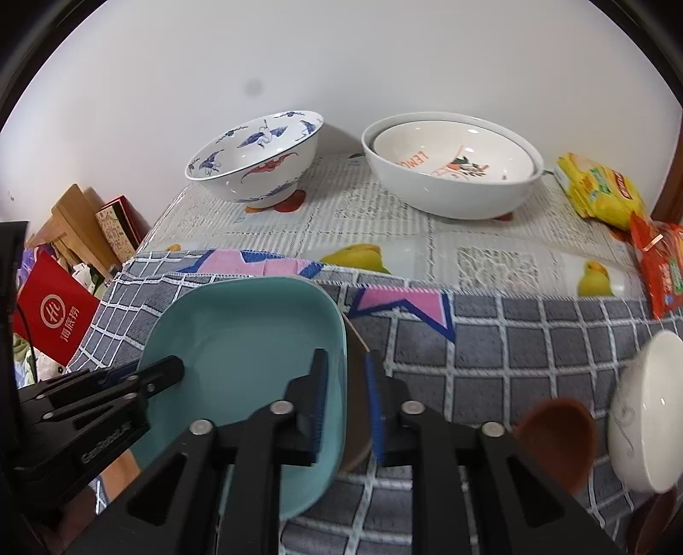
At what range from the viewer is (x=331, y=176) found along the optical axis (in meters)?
0.330

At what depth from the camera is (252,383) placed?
154 mm

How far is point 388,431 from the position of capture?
71 mm

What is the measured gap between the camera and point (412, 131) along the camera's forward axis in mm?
286

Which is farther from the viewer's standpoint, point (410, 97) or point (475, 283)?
point (410, 97)

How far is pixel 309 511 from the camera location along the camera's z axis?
0.373 ft

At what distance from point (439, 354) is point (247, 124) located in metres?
0.391

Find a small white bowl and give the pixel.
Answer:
(645, 410)

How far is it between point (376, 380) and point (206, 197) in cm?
40.0

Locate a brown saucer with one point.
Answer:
[559, 440]

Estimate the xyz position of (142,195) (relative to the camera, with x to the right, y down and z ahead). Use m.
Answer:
(-0.512, -0.238, 0.477)

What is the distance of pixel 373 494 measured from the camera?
124 millimetres

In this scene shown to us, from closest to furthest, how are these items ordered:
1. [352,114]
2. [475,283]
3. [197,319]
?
[197,319] < [475,283] < [352,114]

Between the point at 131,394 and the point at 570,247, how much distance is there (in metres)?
0.376

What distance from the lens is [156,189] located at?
462 mm

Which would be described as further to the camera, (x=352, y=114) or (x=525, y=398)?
(x=352, y=114)

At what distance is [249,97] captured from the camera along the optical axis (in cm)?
30.2

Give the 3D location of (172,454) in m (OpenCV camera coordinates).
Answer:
(-0.049, 0.046, 0.051)

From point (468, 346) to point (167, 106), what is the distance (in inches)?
22.46
